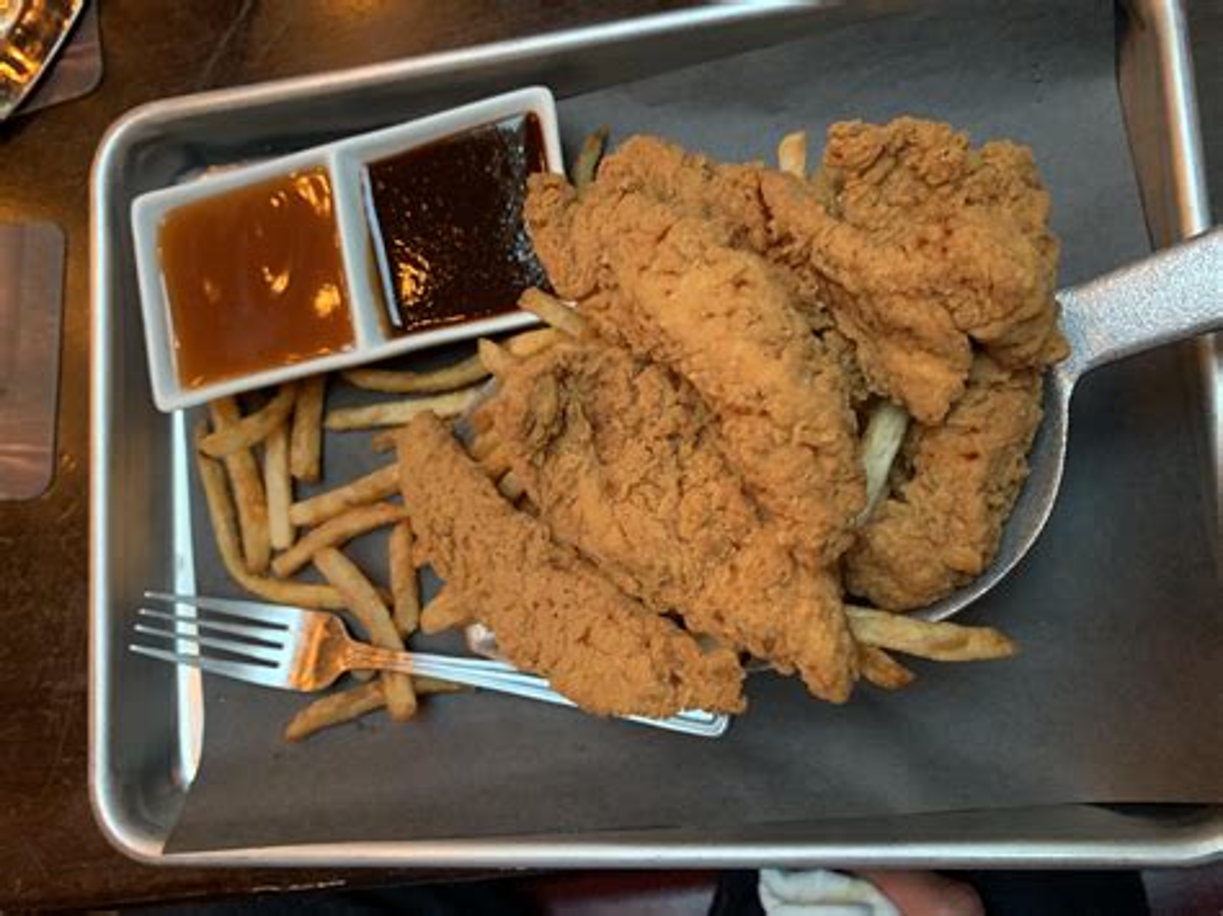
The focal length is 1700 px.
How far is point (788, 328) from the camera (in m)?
0.41
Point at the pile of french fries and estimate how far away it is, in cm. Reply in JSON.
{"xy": [367, 501], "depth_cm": 52.1}
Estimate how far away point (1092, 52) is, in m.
0.49
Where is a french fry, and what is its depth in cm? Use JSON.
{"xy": [236, 550], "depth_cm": 52.9}
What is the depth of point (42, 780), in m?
0.56
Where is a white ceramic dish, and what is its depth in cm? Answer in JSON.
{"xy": [349, 230], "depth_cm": 51.0}
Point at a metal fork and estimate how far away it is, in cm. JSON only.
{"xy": [331, 654], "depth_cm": 51.9}
